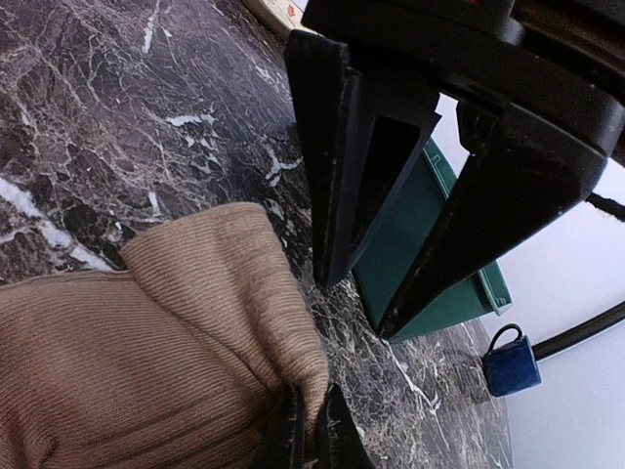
Is pixel <323, 186> out past 6.6 centimeters from the camera? Reply YES or NO.
Answer:
YES
What's the depth of pixel <259, 294> in this frame (centimetres)?
Answer:
9.5
6.6 centimeters — is pixel <416, 138> closer than that to the camera? Reply YES or NO.
Answer:
NO
